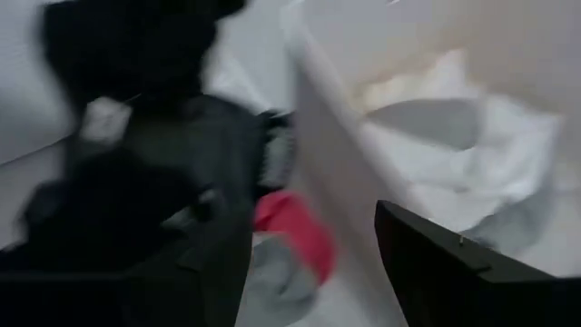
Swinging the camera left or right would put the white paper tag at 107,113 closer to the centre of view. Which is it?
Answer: left
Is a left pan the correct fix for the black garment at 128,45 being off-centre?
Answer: yes
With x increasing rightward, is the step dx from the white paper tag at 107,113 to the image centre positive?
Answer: yes
